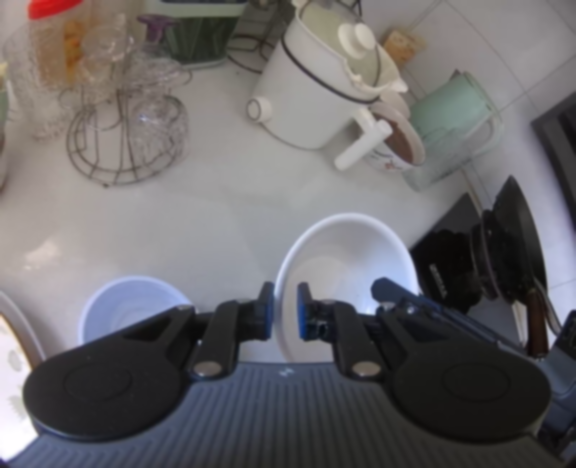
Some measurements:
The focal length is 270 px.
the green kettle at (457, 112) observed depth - 490 millimetres.
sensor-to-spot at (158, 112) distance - 232 millimetres.
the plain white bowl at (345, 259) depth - 201 millimetres.
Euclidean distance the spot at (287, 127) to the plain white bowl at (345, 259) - 257 millimetres.
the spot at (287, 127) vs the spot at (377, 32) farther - The spot at (377, 32).
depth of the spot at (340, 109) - 337 millimetres.
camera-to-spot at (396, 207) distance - 492 millimetres.
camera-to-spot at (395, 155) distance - 424 millimetres.
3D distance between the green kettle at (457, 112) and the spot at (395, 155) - 258 millimetres.
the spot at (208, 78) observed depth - 398 millimetres.
